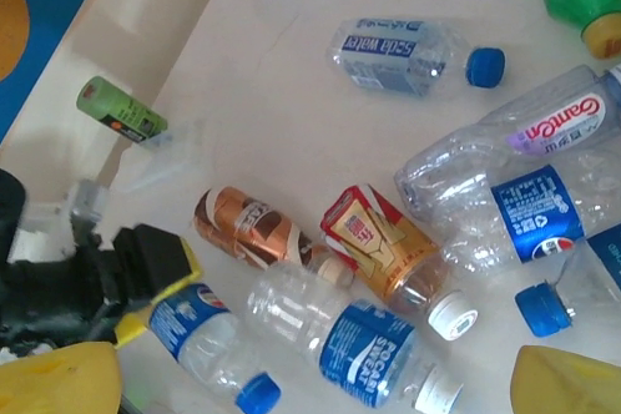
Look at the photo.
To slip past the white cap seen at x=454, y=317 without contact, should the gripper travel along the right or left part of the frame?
left
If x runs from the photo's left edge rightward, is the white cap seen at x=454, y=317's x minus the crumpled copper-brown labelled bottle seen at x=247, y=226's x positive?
yes
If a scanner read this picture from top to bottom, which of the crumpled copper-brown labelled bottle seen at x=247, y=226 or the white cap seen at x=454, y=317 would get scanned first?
the crumpled copper-brown labelled bottle
